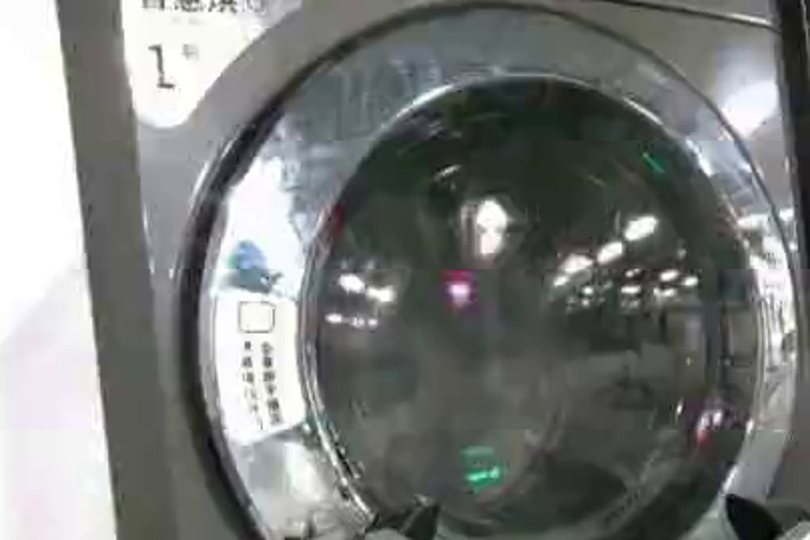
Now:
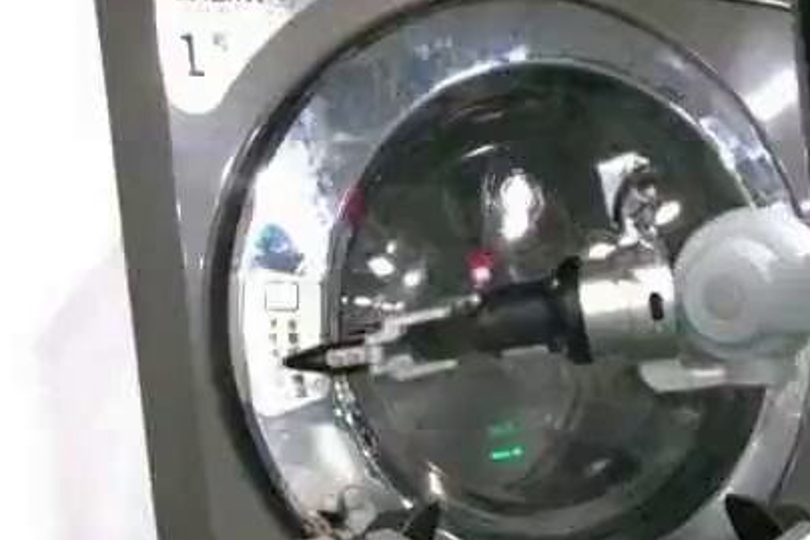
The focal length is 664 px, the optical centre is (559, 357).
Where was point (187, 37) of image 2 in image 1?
[155, 47]
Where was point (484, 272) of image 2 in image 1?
[461, 289]
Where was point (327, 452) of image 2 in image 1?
[295, 473]
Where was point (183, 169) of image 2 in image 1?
[151, 185]
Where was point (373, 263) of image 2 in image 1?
[346, 281]
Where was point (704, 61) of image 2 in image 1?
[687, 76]
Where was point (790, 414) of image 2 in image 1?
[776, 430]
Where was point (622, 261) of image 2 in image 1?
moved
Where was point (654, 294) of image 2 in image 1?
moved
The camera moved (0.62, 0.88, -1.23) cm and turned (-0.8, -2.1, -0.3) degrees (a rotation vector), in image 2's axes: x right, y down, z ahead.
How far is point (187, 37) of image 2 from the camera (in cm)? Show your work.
Match in image 1: (155, 47)
Lens distortion: small
With the camera's turn undone = (155, 47) rotated by (0.8, 2.1, 0.3) degrees = (187, 40)
Parallax in y = 40 - 37 = 3 px, too small to triangulate
Depth ≈ 48.3 cm
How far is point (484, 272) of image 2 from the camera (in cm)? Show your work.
Match in image 1: (461, 289)
Lens distortion: small
With the camera's turn undone = (461, 289) rotated by (0.8, 2.1, 0.3) degrees = (486, 280)
Parallax in y = 280 - 272 = 8 px, too small to triangulate
Depth ≈ 60.2 cm
